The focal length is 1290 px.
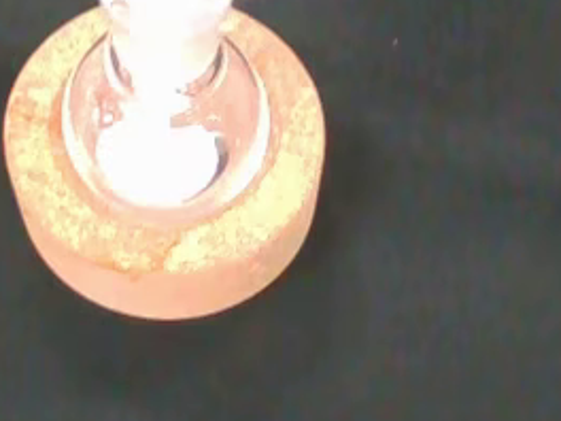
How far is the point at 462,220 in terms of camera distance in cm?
34.8

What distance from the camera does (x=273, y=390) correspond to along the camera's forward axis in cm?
32.3

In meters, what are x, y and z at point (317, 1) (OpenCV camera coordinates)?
(0.010, -0.059, 0.375)

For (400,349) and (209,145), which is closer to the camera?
(209,145)

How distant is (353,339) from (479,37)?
0.324 feet

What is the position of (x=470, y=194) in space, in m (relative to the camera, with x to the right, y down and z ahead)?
(0.051, -0.004, 0.351)

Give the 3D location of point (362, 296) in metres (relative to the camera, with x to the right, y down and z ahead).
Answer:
(0.021, 0.022, 0.336)

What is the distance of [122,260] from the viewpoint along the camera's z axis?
299mm

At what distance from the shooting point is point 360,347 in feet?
1.082

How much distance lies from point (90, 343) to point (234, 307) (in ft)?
0.125

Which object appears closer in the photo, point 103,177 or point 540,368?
point 103,177

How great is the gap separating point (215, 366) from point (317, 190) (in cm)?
5.7

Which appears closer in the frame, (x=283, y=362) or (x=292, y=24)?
(x=283, y=362)

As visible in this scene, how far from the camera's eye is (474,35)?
1.225 ft

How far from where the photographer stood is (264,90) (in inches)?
12.63

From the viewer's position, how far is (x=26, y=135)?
1.014 feet

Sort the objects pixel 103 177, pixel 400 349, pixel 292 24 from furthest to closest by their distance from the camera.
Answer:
pixel 292 24, pixel 400 349, pixel 103 177

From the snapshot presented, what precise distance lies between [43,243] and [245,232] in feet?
0.168

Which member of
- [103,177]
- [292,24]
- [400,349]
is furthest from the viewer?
[292,24]

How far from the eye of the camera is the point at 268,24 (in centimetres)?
37.0

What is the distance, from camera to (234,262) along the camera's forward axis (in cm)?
30.6

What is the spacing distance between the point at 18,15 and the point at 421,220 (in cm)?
12.5
